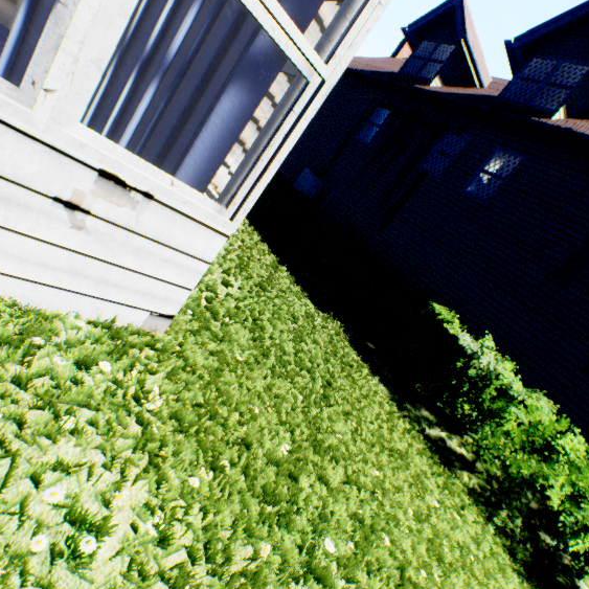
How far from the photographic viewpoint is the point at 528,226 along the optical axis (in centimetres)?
902

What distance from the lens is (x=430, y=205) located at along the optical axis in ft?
36.9

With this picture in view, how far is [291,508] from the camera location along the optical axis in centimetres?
206

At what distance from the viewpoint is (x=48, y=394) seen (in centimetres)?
157

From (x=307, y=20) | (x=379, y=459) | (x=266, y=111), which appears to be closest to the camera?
(x=307, y=20)

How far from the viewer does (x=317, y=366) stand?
3988mm

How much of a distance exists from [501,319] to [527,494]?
4.94m

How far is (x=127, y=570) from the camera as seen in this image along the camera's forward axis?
129 centimetres

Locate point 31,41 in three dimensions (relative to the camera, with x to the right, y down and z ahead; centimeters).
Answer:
(-124, -119, 169)

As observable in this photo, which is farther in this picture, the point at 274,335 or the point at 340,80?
the point at 340,80

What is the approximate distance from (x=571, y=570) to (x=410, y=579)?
12.1ft

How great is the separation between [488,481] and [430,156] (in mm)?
10652

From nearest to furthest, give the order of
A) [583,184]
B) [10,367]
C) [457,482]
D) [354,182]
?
[10,367]
[457,482]
[583,184]
[354,182]

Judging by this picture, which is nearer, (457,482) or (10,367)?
(10,367)

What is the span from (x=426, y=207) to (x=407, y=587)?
1105 centimetres

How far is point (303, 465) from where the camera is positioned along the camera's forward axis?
2455 millimetres

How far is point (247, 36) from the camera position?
1979mm

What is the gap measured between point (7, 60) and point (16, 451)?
178 centimetres

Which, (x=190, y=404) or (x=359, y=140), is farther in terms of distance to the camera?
(x=359, y=140)

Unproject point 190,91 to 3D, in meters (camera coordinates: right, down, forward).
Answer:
(-0.60, -1.18, 2.03)

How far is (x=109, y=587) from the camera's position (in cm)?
123

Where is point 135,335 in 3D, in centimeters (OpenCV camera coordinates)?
(-105, 27, 226)

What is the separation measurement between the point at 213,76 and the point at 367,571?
10.8ft
